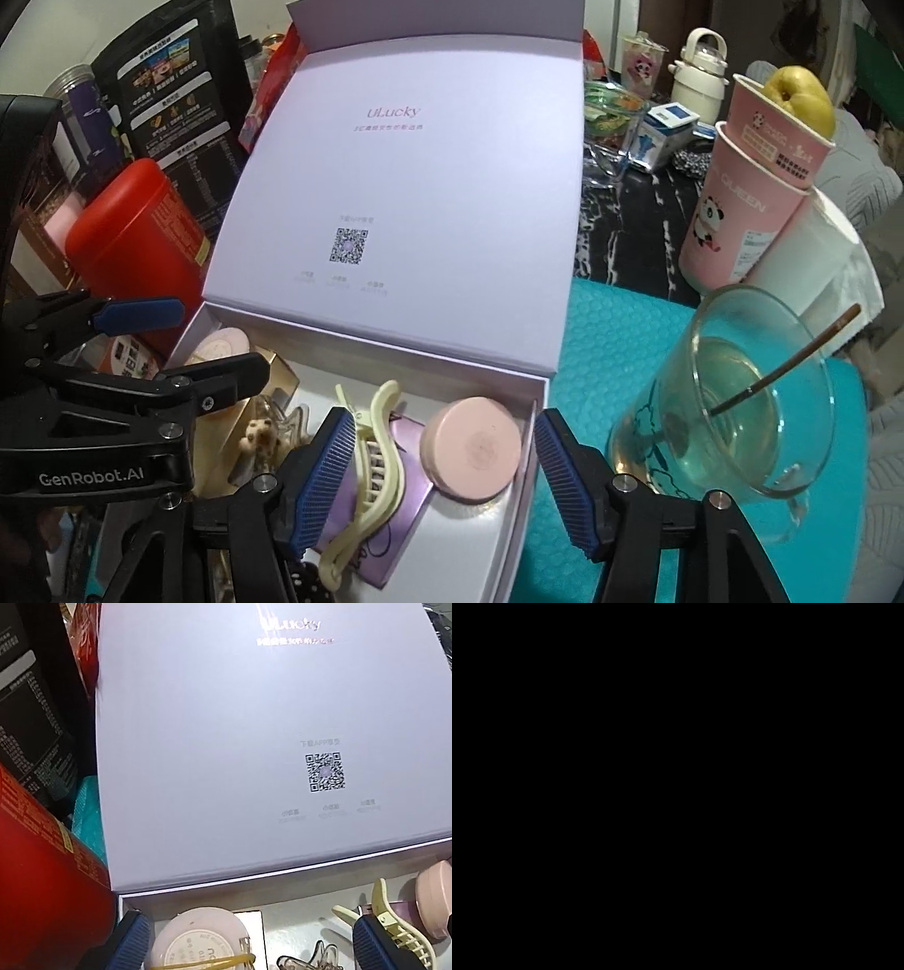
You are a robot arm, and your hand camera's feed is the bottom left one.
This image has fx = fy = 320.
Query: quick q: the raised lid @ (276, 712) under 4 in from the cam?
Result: No
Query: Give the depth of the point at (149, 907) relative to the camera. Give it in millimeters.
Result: 153 mm
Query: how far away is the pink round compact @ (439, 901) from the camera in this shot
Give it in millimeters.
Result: 145 mm
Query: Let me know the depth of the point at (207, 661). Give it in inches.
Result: 6.2 in
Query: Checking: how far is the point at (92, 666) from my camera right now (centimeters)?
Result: 15.3 cm
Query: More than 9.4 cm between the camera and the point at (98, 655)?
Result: Yes
